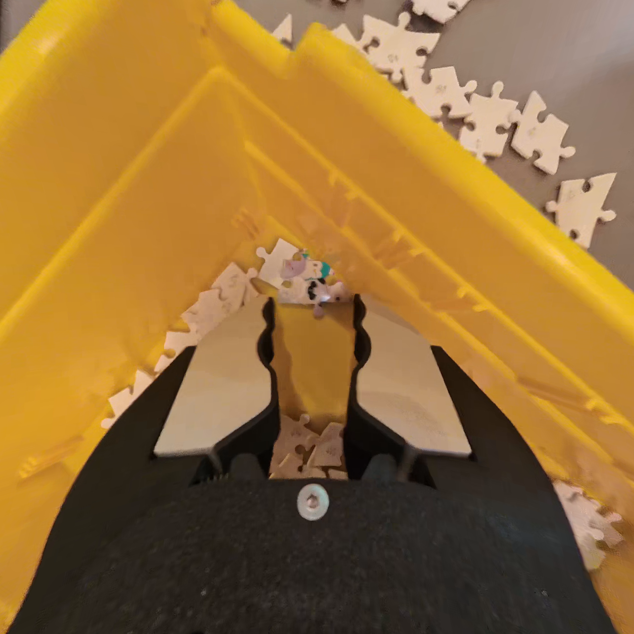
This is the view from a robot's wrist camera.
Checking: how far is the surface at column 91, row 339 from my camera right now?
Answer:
10.4 cm, roughly.
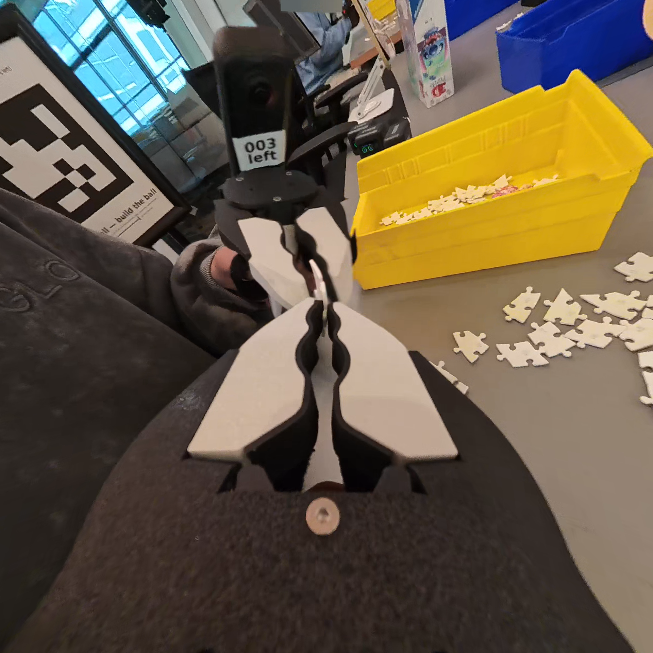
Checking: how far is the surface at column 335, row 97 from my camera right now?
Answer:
118.3 cm, roughly.
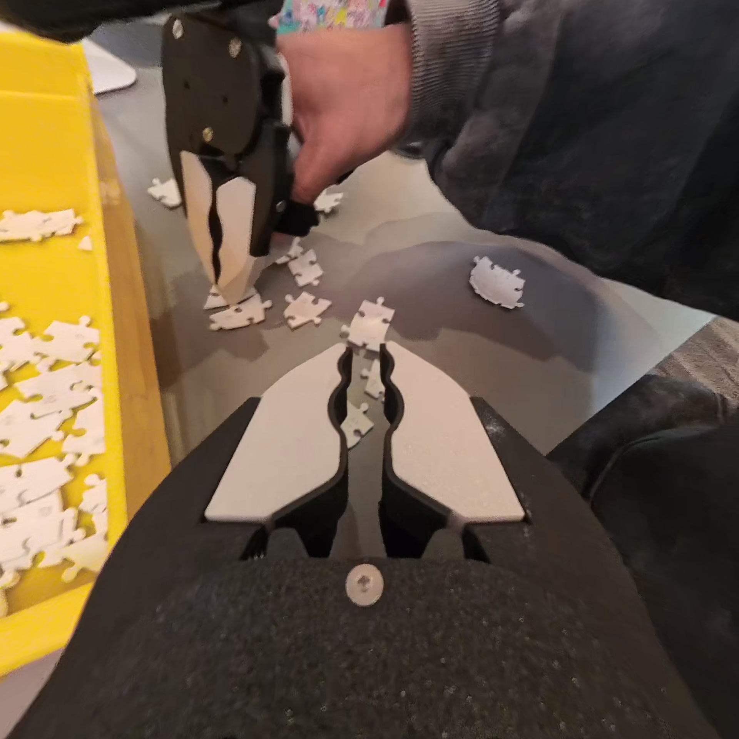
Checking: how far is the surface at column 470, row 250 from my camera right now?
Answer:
34.1 cm, roughly.
